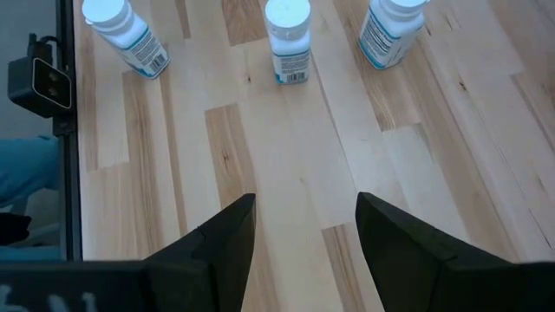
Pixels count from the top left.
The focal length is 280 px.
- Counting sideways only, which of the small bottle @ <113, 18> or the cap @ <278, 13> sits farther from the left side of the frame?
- the cap
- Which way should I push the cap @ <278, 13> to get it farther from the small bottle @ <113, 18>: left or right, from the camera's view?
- right
